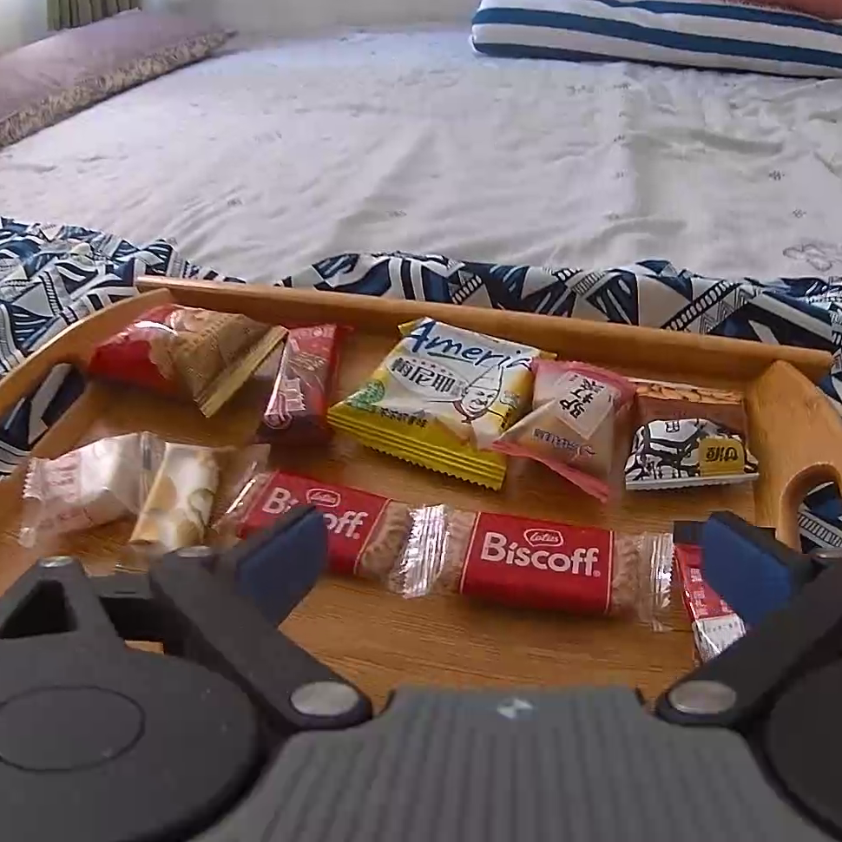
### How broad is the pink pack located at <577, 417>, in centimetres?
4.1 centimetres

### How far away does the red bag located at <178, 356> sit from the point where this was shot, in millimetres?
255 millimetres

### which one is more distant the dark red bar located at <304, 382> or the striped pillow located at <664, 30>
The striped pillow

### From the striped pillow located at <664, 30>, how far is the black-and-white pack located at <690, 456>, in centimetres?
85.8 centimetres

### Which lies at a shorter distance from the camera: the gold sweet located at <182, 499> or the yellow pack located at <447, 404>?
The gold sweet

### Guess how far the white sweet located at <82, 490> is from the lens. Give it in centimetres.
20.6 centimetres

